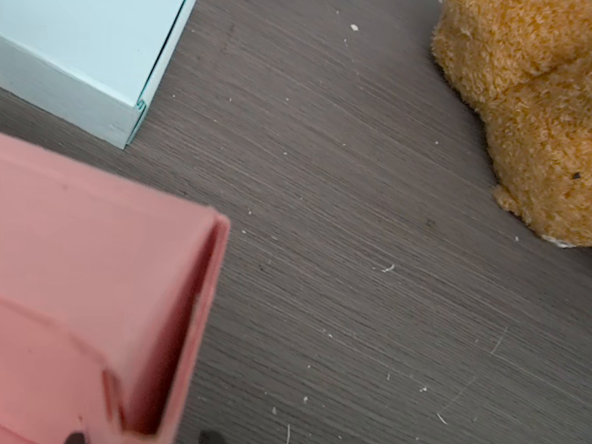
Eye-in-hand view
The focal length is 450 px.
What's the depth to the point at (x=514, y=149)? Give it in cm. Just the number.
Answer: 41.3
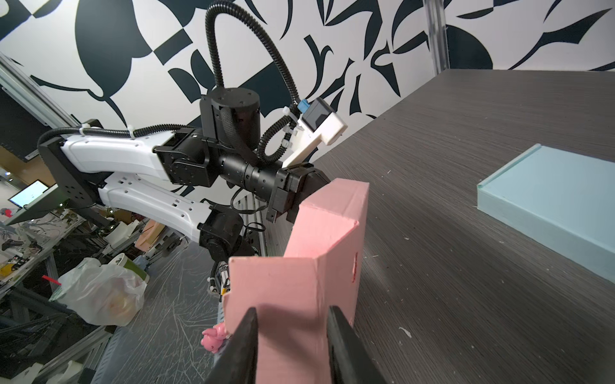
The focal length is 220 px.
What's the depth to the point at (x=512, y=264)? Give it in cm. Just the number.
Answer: 26.2
